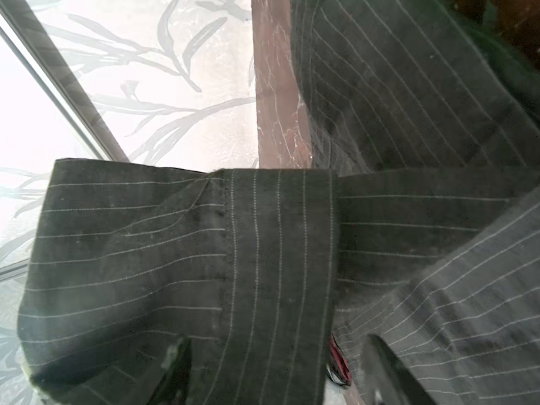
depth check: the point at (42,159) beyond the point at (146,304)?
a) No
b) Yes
b
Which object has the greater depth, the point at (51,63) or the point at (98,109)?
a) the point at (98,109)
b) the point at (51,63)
a
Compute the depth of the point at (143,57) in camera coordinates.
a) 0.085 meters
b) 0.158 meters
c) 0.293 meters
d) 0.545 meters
d
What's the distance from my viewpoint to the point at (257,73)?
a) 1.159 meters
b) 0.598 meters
b
